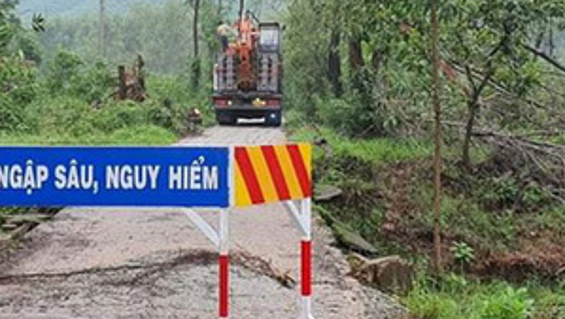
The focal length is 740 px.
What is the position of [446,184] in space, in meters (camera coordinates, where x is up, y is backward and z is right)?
(-0.49, -15.76, 3.34)

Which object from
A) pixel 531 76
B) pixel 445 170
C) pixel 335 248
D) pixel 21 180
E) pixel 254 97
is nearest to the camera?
pixel 21 180

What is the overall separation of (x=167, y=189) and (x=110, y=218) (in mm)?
6309

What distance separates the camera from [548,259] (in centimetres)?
1349

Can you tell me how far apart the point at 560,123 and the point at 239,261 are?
34.3 feet

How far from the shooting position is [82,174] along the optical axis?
4301 millimetres

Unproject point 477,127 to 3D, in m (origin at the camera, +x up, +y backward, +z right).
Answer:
(0.70, -16.32, 4.10)

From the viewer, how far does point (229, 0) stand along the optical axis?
43041 mm

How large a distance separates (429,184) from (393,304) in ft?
28.6

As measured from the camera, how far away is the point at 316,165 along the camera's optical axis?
15663 mm

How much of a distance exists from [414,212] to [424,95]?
3124mm

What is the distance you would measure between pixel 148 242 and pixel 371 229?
5.90 meters

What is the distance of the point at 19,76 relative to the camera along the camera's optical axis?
20104 mm

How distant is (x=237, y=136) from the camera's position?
20269 millimetres

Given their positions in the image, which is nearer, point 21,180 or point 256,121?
point 21,180

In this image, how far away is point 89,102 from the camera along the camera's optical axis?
969 inches

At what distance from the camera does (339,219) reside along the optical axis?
13.3 meters

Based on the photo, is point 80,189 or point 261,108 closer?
point 80,189

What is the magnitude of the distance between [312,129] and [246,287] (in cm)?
1511

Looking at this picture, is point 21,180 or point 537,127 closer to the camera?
point 21,180

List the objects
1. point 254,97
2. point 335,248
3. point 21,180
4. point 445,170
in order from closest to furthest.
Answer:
1. point 21,180
2. point 335,248
3. point 445,170
4. point 254,97

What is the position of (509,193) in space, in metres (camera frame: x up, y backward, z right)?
(-0.67, -15.65, 4.54)

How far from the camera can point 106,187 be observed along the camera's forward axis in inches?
170
